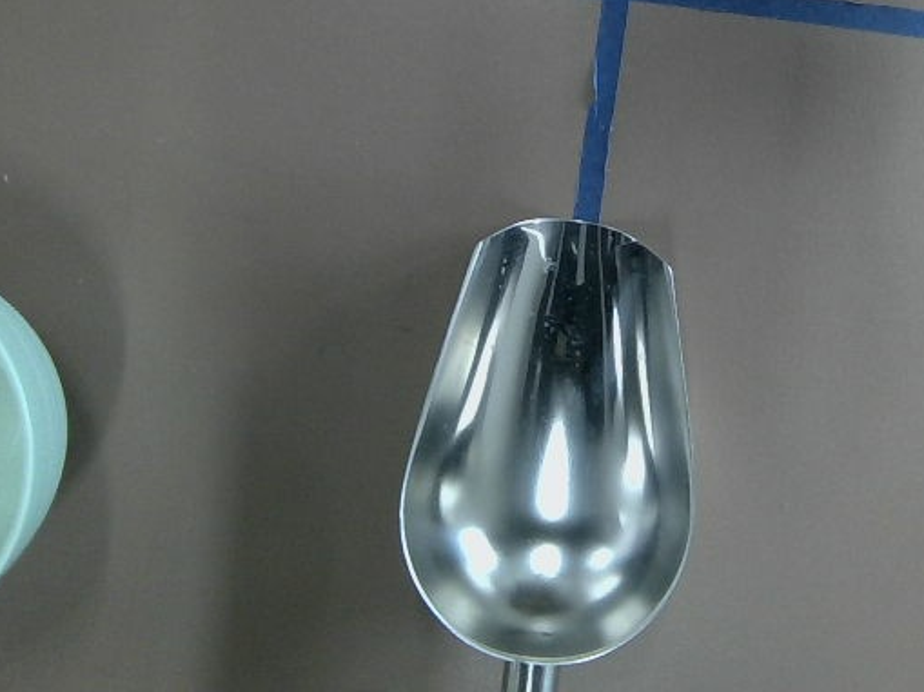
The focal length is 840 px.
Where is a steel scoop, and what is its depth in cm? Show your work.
Pixel: (547, 496)
Endpoints: (411, 454), (688, 454)
Size in pixels = 688 − 411 = 277 px
True size ≈ 9.8 cm
Depth = focal length × true size / size in pixels = 840 × 9.8 / 277 = 29.7 cm
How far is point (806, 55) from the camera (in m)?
0.321
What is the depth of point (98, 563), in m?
0.322
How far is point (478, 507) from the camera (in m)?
0.286
